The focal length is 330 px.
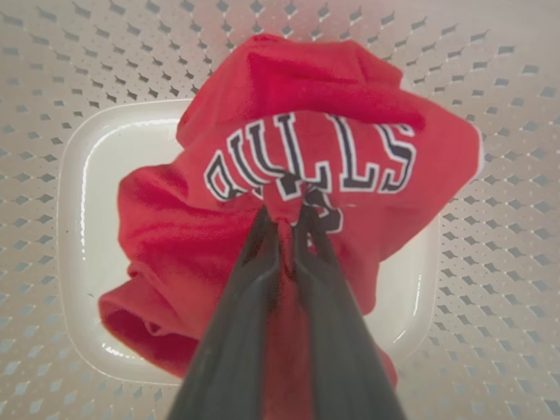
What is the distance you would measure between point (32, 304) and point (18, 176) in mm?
77

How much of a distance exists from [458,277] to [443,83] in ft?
0.429

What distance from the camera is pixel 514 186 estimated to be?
174 mm

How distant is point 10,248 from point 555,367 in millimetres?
283

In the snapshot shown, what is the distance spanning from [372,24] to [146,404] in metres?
0.245

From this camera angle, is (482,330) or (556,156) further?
(482,330)

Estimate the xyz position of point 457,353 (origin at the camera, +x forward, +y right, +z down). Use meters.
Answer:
(0.211, 0.113, 0.092)

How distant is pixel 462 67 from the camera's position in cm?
14.7

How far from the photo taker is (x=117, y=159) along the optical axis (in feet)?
0.753

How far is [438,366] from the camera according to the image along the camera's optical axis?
218 millimetres

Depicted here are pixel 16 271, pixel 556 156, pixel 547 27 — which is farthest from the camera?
pixel 16 271

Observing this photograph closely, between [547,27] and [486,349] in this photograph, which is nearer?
[547,27]

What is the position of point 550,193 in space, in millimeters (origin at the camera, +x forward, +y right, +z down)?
(152, 131, -8)

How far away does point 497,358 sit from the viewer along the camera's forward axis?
0.603ft

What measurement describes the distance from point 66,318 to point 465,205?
26.7 cm

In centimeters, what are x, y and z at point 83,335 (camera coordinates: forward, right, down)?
(22.6, -12.9, 8.2)

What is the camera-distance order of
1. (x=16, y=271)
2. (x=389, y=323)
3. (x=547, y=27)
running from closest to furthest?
(x=547, y=27)
(x=16, y=271)
(x=389, y=323)

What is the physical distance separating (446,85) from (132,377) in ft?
0.858

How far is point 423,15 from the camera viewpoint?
118mm

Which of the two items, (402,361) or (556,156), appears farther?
(402,361)

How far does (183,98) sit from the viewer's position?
8.26 inches

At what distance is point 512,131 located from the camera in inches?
6.37

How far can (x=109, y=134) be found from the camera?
22.2 cm
